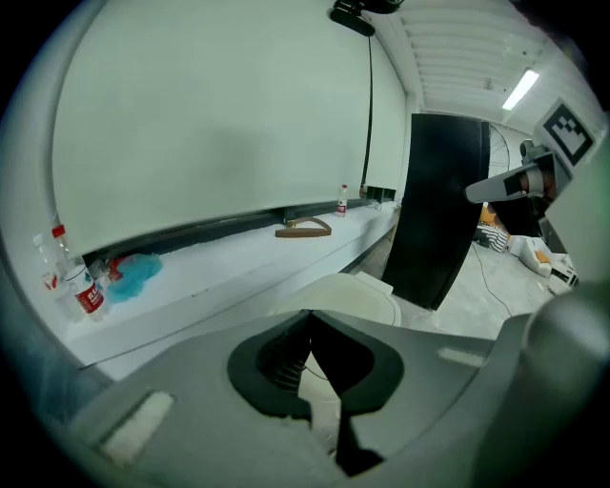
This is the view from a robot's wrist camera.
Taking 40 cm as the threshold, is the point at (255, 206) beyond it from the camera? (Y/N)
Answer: Y.
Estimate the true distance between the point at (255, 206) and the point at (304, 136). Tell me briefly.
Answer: 41.5 cm or so.
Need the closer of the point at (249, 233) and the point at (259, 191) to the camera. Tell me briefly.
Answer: Should be the point at (259, 191).
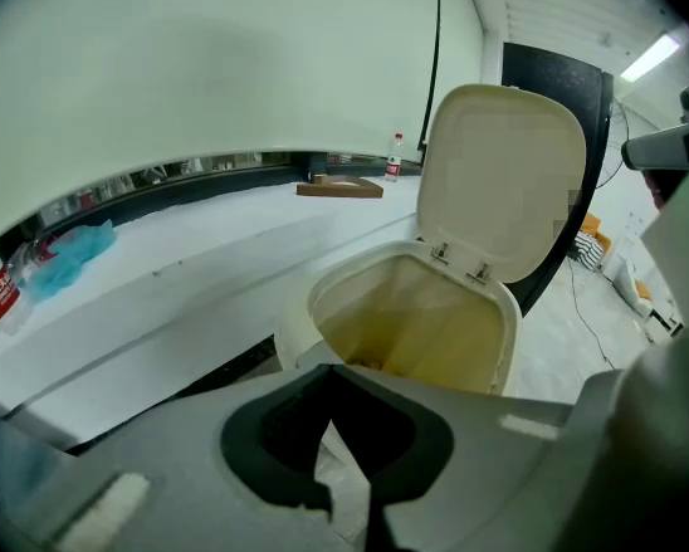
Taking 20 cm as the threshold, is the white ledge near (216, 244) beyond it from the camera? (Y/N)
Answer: Y.
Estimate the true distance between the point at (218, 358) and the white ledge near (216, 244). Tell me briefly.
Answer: 25.9 cm or so.
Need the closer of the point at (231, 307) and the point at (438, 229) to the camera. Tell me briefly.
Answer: Should be the point at (438, 229).
